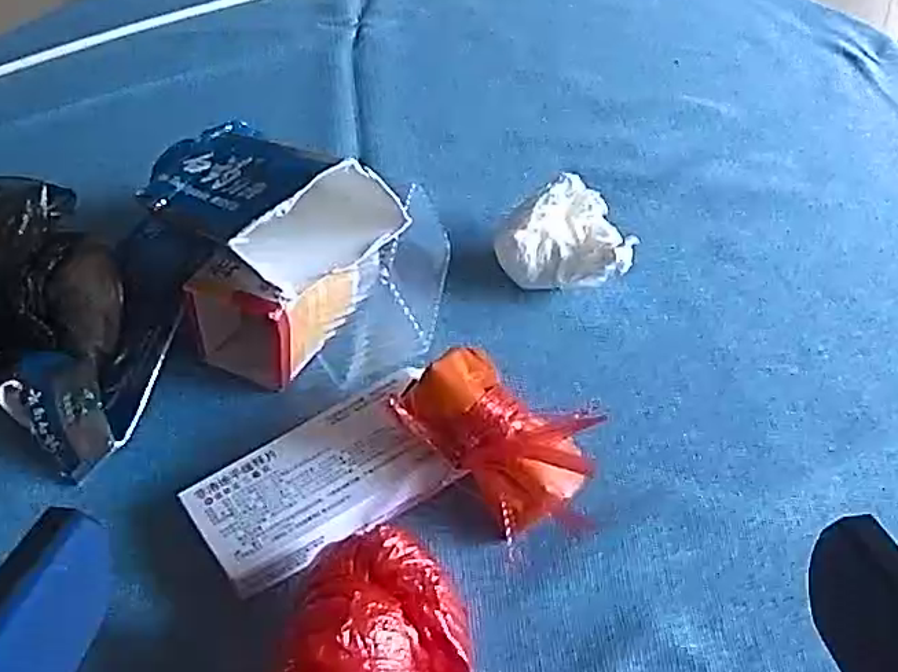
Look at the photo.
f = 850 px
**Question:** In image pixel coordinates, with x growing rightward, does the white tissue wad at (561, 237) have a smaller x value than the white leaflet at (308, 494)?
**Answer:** No

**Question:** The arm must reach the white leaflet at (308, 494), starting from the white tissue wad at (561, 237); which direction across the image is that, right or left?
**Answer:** Left

